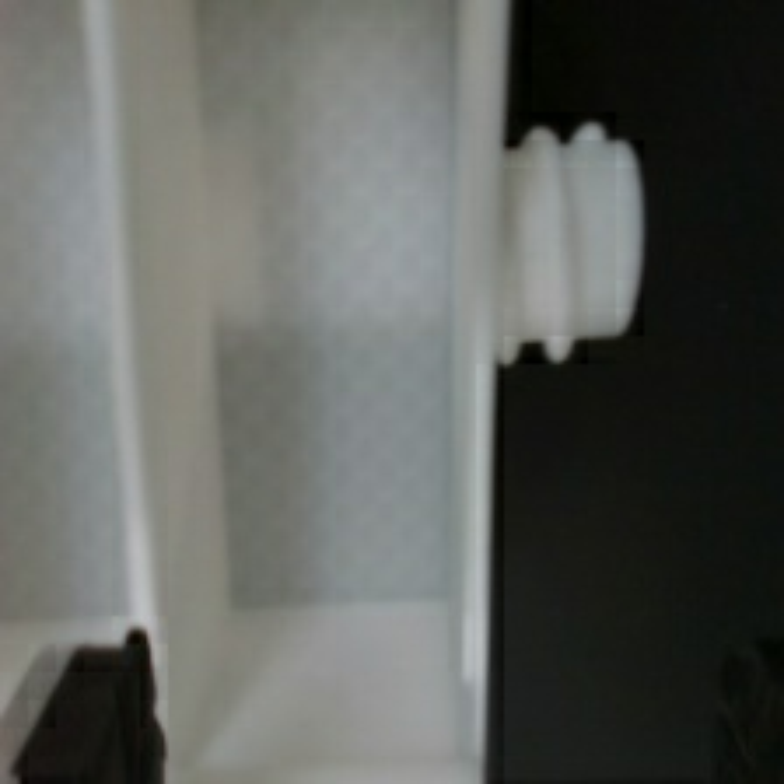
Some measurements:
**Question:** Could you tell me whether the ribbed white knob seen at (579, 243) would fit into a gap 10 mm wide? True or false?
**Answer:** false

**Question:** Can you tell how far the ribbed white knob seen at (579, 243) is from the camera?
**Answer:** About 95 mm.

